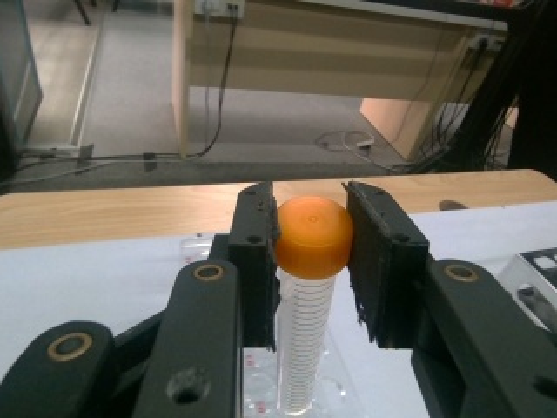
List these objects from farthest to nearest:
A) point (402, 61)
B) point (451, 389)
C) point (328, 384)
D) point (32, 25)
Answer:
point (32, 25), point (402, 61), point (328, 384), point (451, 389)

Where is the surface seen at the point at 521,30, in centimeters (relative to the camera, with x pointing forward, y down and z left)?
(124.4, -58.5, -79.5)

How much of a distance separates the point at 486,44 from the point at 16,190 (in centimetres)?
192.9

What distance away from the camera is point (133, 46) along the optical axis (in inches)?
101.27

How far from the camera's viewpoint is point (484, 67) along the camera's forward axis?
1.679 metres

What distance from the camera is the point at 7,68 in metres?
1.227

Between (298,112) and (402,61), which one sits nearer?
(402,61)

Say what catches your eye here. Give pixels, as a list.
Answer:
- clear graduated tube (303,302)

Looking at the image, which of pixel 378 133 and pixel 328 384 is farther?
pixel 378 133

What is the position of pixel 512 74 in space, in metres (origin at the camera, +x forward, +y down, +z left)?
(1.310, -0.465, -0.807)

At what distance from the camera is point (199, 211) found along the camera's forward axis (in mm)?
414

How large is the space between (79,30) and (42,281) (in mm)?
2937

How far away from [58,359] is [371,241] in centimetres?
6.2

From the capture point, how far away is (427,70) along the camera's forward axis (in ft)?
5.324

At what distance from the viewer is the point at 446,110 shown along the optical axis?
178.2 cm

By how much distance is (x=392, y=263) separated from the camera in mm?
76

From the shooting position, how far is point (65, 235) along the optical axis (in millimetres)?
353

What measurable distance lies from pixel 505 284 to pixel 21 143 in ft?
5.127
